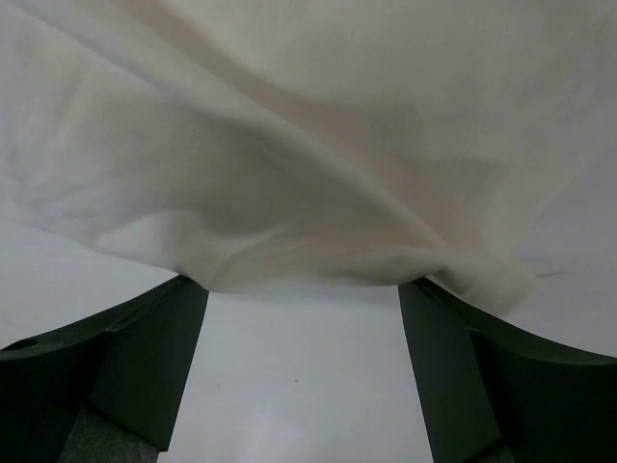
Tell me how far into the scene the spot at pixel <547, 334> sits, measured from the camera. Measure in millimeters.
215 mm
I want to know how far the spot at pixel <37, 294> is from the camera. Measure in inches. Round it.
7 in
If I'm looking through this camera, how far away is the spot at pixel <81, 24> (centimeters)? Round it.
11 cm
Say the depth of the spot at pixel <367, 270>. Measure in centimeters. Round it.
16 cm
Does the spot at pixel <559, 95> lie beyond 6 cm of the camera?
yes
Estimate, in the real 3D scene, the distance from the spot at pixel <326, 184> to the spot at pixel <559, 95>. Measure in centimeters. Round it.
9 cm
